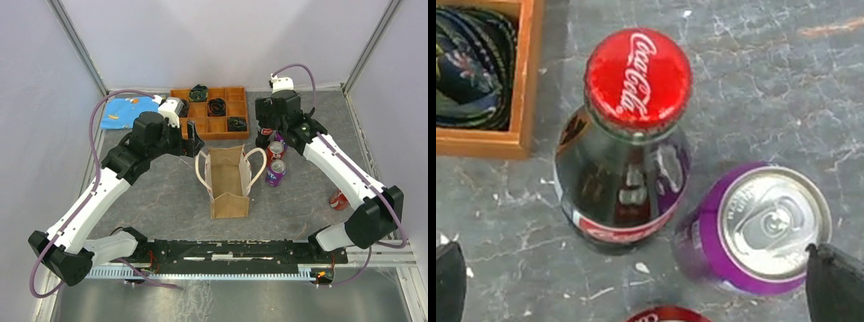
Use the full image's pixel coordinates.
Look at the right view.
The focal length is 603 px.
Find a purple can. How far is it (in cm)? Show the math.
Location: (764, 228)
Edges: (726, 281), (796, 173)
Size in the image = sqrt((796 - 726)^2 + (281 - 173)^2) = 129 px
Real size: about 6.1 cm
Depth = focal length * real size / size in the image = 603 * 6.1 / 129 = 28.5 cm
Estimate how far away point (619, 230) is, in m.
0.246
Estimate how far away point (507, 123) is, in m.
0.359
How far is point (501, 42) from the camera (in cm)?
36.2
